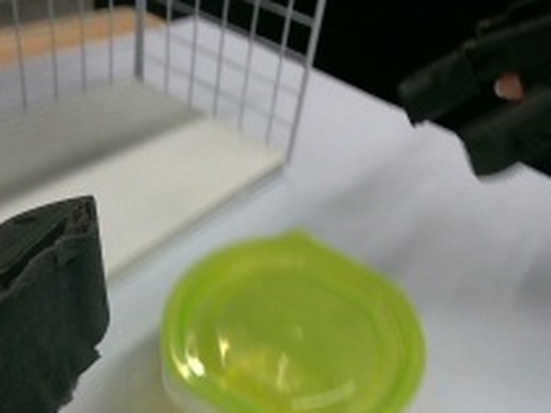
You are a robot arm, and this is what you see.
estimated depth of the spot at pixel (x=223, y=401) = 194 millimetres
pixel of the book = not in the image
container pixel = (x=293, y=346)
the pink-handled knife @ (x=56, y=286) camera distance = no pink-handled knife in view
